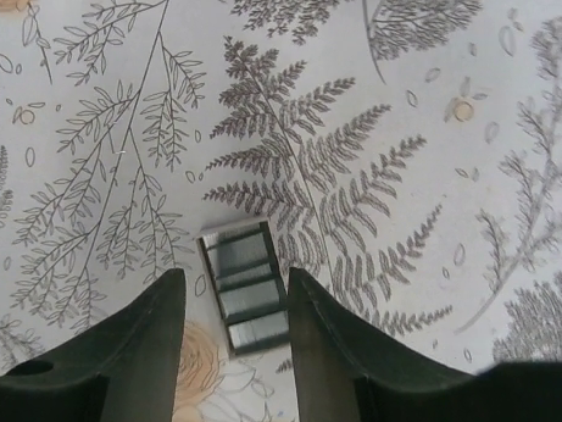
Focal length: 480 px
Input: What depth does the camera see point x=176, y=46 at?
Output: 19.2 centimetres.
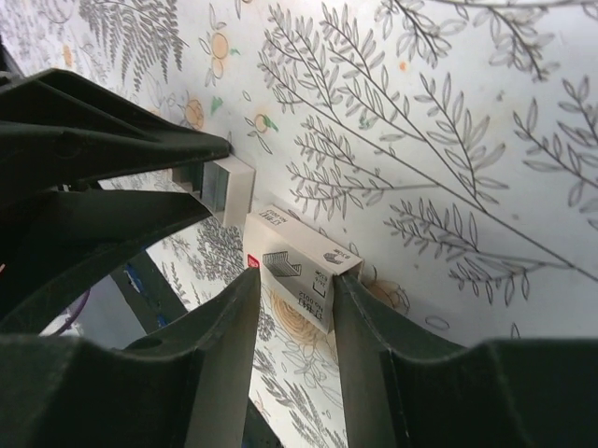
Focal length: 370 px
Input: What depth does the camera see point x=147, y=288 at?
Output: 35.1 centimetres.
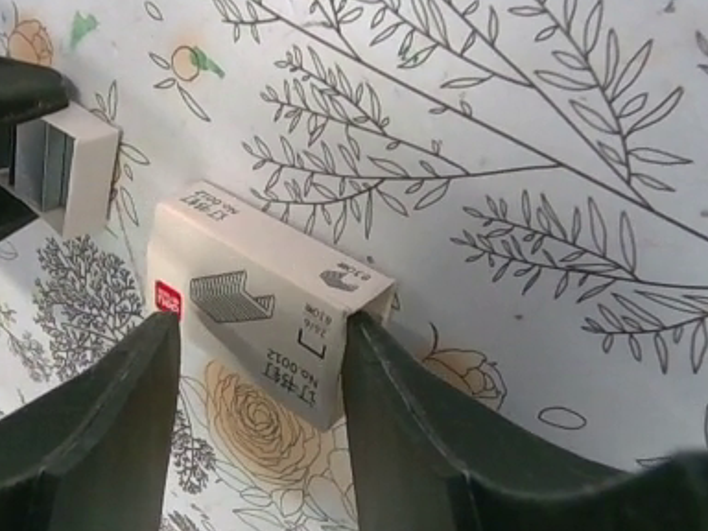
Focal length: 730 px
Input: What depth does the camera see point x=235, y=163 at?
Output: 16.2 centimetres.
